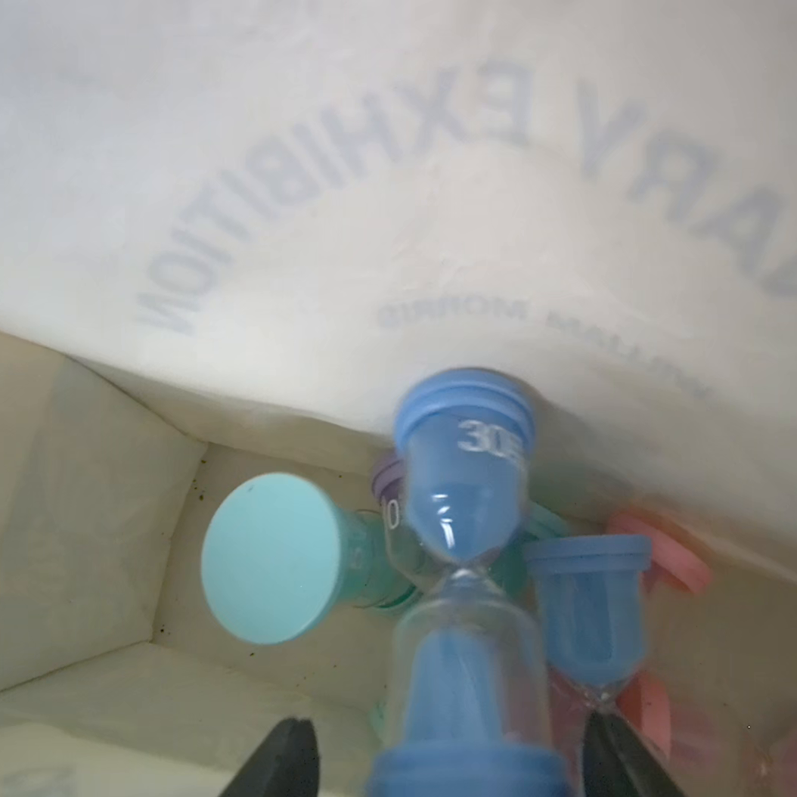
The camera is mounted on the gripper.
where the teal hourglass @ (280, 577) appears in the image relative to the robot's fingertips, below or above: above
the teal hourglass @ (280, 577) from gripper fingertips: 2.5 in
